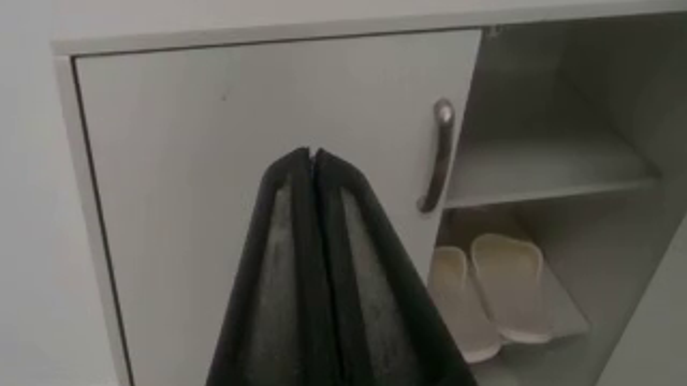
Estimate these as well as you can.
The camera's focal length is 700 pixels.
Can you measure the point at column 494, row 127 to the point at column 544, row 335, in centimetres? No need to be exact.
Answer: 24
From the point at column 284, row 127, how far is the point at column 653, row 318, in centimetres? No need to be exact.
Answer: 48
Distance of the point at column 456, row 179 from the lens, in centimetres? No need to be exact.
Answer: 68
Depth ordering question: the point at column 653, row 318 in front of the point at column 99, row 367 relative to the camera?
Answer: yes
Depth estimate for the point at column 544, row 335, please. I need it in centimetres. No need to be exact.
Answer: 80
